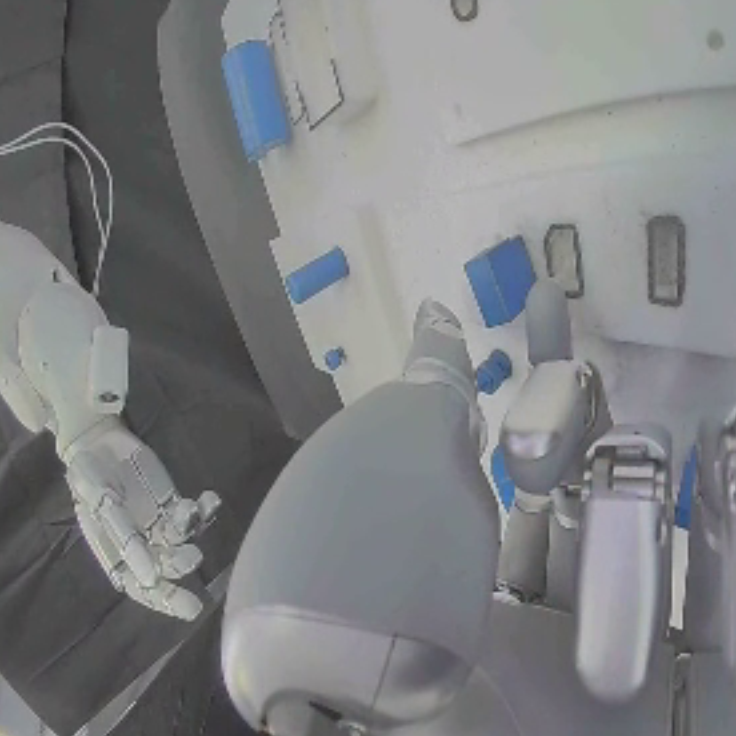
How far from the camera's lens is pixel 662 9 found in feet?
0.18

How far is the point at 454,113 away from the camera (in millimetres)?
126

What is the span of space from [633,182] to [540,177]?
0.112ft

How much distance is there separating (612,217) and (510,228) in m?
0.04

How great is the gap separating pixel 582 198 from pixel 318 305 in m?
0.22

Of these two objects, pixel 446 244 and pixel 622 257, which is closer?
pixel 622 257

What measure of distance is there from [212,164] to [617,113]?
1.566ft

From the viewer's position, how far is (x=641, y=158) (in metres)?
0.08

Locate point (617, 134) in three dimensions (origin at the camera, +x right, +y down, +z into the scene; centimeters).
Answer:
(7.2, -6.1, 8.5)

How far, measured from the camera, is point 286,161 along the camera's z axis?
0.27m

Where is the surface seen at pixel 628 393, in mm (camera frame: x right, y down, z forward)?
(102, 7, 118)

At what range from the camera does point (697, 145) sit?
66 millimetres

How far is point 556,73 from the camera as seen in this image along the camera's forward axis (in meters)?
0.09

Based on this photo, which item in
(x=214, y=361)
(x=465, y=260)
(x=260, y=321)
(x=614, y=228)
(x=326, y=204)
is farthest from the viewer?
(x=214, y=361)

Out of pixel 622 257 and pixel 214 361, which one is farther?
pixel 214 361

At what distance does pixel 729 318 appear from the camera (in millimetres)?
70

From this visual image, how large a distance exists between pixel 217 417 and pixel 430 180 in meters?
1.21

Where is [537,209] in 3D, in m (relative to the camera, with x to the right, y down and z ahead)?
(0.058, -0.047, 0.115)

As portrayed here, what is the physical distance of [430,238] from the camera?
0.17 metres

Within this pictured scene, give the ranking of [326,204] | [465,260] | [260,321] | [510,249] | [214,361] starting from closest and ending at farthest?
[510,249], [465,260], [326,204], [260,321], [214,361]

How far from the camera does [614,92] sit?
0.08 m

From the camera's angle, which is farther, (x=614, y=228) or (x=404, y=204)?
(x=404, y=204)

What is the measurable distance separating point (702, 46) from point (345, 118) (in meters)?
0.17
